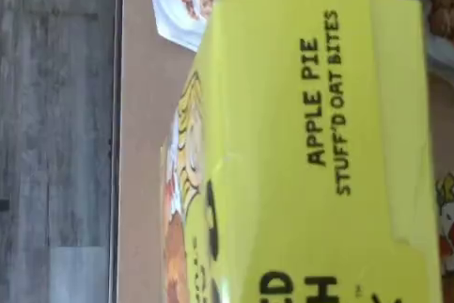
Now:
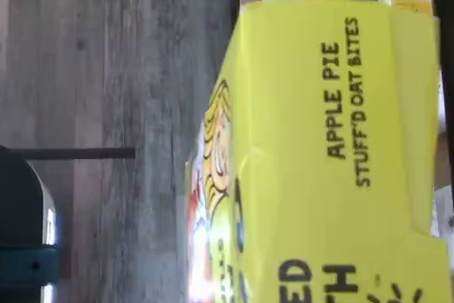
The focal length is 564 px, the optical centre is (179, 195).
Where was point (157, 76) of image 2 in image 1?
[35, 126]
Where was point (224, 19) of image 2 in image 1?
[105, 67]
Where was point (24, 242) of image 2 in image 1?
out of view
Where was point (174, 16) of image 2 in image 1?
[54, 63]
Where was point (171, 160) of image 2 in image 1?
[47, 212]
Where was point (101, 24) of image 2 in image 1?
out of view
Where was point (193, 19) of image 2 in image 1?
[73, 67]
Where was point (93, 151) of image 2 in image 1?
out of view
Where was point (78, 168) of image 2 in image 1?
out of view
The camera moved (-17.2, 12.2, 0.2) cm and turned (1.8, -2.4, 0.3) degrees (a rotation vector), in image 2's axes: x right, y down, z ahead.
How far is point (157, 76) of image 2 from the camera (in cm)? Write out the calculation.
In image 1: (35, 126)
Lens distortion: small
Without the rotation = (35, 126) rotated by (-1.8, 2.4, -0.3) degrees = (60, 145)
Disparity in x = 60 − 157 = -97 px
Pixels from centre = 60 − 179 = -119 px
Depth = (focal length × move right − pixels from centre × move ahead) / disparity = (564 × (-17.2) − (-119) × 0.2) / (-97) = (-9700.8 − (-23.8)) / (-97) = -9677 / (-97) = 99.8 cm
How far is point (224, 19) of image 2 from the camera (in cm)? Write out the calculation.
In image 1: (105, 67)
Lens distortion: small
Without the rotation = (105, 67) rotated by (-1.8, 2.4, -0.3) degrees = (129, 86)
Disparity in x = 129 − 224 = -95 px
Pixels from centre = 129 − 179 = -50 px
Depth = (focal length × move right − pixels from centre × move ahead) / disparity = (564 × (-17.2) − (-50) × 0.2) / (-95) = (-9700.8 − (-10)) / (-95) = -9690.8 / (-95) = 102.0 cm
